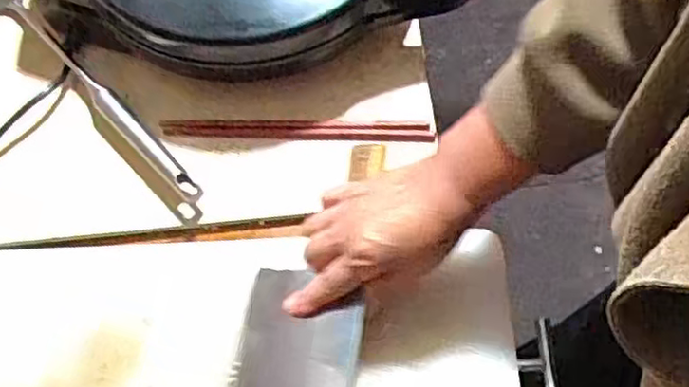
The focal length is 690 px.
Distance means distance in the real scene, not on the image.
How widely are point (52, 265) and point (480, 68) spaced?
1.11 m

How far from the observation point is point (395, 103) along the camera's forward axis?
24.05 inches

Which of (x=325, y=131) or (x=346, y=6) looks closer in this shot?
(x=346, y=6)

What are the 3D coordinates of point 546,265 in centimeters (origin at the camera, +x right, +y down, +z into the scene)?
(39.3, 14.0, 134.9)

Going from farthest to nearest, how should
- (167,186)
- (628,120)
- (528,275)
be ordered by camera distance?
1. (528,275)
2. (167,186)
3. (628,120)

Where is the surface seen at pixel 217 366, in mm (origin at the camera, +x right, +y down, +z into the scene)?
(-96, 132, 527)

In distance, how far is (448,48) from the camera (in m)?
1.46

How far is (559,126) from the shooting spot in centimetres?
41.2

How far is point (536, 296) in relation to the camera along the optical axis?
1364 mm

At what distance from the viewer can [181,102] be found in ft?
2.04

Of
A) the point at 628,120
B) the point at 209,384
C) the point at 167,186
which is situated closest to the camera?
the point at 628,120

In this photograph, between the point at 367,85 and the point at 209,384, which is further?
the point at 367,85

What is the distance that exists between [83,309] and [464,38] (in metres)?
1.09

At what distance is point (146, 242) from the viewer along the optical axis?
0.57 meters

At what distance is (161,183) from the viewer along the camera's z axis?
0.58 metres

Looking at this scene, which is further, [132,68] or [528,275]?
[528,275]

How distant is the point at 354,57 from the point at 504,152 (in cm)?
23.2

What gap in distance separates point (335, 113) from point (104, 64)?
21.9 cm

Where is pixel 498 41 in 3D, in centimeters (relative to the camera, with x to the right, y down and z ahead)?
(32.2, -31.8, 144.6)

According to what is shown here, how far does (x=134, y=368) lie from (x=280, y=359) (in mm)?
112

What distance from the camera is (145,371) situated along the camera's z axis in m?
0.53

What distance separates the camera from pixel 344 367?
54.1 cm

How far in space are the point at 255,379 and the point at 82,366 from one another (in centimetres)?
13.6
